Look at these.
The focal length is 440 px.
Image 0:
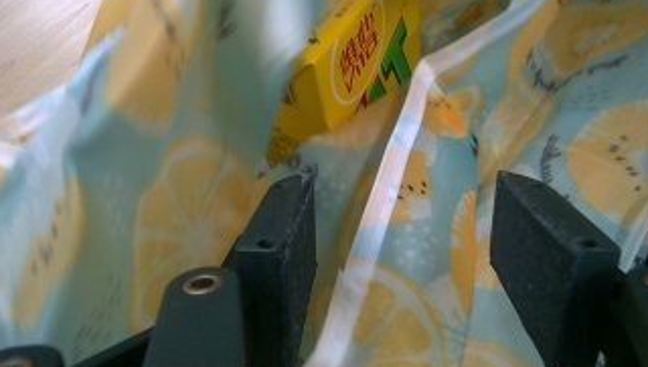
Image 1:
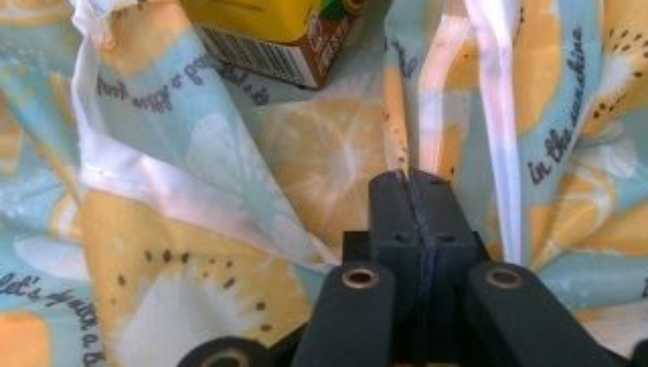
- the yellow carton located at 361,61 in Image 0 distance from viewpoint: 13.7 cm
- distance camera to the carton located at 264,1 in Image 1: 10.6 cm
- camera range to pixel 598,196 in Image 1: 9.9 cm
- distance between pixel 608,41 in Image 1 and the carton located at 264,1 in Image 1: 8.3 cm
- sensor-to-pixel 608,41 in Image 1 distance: 9.9 cm
